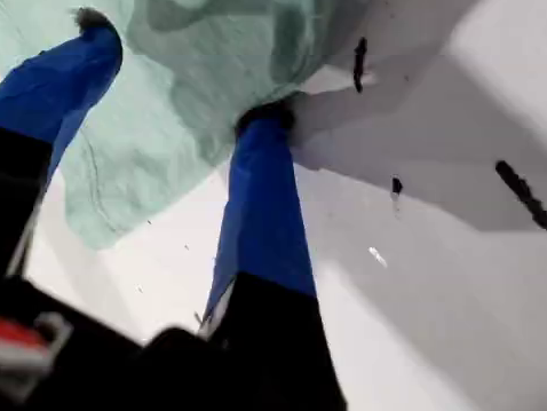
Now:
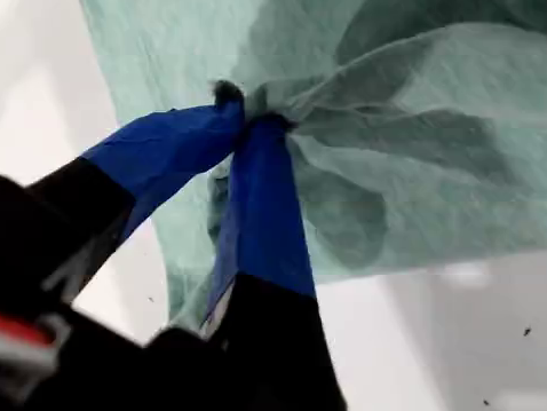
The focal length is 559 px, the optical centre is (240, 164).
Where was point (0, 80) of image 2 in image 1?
out of view
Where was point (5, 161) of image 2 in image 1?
out of view
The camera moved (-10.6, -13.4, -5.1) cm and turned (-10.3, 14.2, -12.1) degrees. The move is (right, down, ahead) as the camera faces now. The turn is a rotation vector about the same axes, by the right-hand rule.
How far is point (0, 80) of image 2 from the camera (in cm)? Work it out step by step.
In image 1: out of view, so can't triangulate
Depth by eye ≈ 29.8 cm
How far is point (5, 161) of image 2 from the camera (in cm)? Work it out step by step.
In image 1: out of view, so can't triangulate
Depth by eye ≈ 32.2 cm
